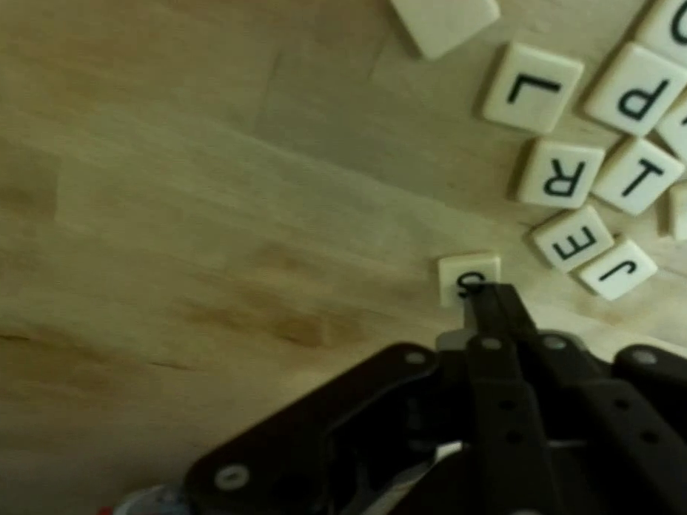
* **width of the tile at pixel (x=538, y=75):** 0.8 in
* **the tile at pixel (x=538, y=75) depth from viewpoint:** 5.0 in
